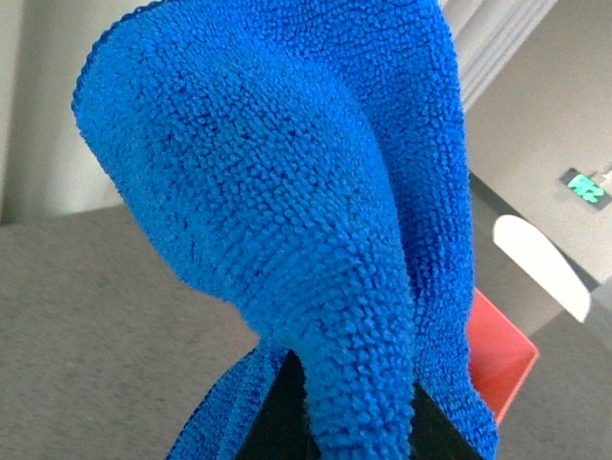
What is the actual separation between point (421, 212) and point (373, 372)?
5.3 centimetres

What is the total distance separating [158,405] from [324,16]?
389mm

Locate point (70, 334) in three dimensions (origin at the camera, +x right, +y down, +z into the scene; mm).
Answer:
(-218, 96, 419)

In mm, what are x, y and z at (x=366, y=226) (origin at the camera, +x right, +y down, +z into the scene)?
(10, -1, 78)

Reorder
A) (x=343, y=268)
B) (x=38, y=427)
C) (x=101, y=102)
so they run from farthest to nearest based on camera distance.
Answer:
(x=38, y=427) → (x=101, y=102) → (x=343, y=268)

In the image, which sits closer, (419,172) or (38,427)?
(419,172)

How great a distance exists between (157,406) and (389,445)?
39.4 centimetres

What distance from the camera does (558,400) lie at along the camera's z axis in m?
0.757

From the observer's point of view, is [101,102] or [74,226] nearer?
[101,102]

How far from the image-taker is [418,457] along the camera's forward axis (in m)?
0.064

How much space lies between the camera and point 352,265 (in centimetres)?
7.3

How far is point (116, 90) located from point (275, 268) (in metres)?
0.051

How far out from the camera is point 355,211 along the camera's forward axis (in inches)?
3.14

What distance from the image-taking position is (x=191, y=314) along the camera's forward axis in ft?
1.676

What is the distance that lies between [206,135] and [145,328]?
422 mm

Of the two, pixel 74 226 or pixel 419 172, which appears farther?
pixel 74 226

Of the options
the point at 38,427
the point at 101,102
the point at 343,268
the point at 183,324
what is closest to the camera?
the point at 343,268

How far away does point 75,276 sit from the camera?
470 millimetres

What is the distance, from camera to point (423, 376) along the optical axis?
10.7 centimetres

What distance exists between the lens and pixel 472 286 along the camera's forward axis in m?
0.118

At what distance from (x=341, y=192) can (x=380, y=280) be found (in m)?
0.018

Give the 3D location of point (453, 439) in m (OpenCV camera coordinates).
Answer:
(0.021, 0.030, 0.066)

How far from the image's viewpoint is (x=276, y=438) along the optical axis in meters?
0.064
